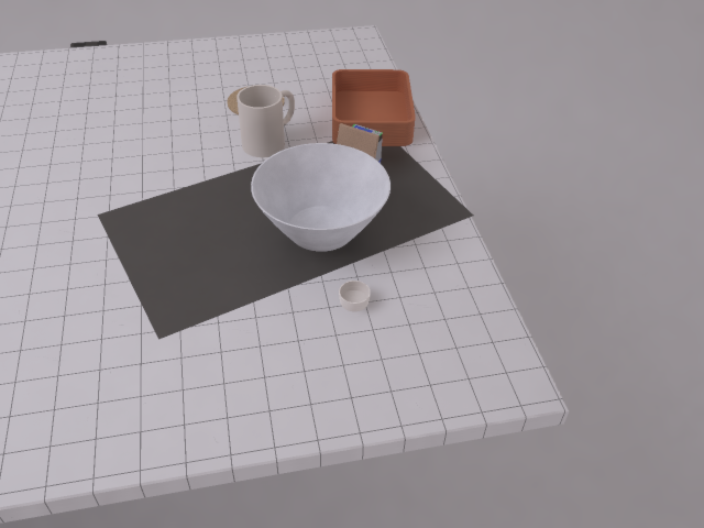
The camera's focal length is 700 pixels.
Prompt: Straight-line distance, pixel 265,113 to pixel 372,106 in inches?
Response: 9.3

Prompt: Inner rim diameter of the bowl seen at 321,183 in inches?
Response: 7.2

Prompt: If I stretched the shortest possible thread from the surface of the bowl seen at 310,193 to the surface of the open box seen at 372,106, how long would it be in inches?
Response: 4.6

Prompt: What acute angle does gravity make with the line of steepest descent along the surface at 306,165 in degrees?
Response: 29

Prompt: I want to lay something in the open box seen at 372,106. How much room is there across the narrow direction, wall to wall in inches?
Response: 4.9

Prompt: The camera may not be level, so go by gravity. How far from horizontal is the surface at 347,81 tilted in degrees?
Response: 90

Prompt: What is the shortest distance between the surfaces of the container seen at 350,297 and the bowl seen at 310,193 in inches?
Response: 2.3

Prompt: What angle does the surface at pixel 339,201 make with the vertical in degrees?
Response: 33

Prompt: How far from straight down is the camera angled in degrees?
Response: 45

